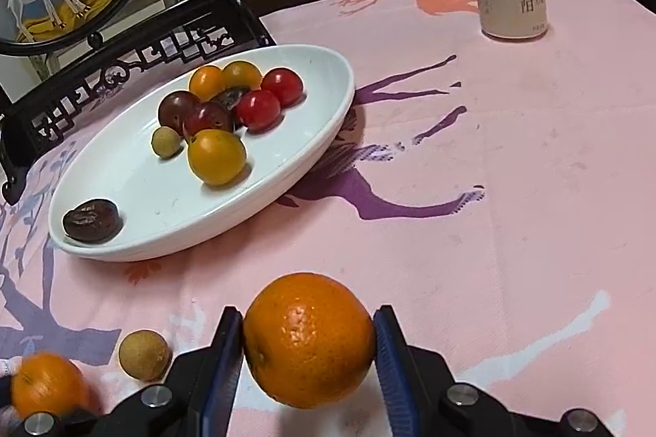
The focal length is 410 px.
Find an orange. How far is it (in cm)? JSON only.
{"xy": [307, 331], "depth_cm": 10.7}
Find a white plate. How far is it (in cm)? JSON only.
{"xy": [107, 165], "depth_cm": 34.2}
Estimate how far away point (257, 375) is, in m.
0.113
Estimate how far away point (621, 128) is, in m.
0.193
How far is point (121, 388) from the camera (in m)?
0.184
